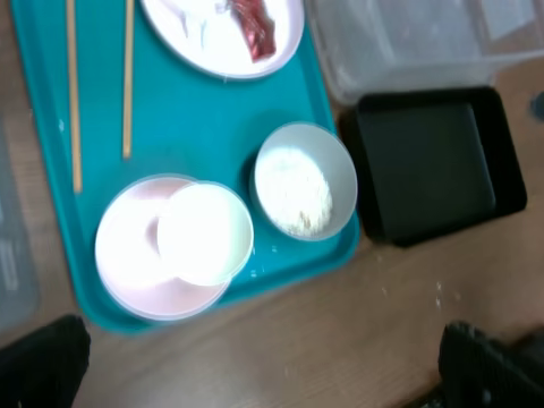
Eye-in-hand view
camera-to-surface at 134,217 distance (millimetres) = 313
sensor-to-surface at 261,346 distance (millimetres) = 381
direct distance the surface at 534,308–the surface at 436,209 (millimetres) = 242
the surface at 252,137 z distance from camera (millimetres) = 407
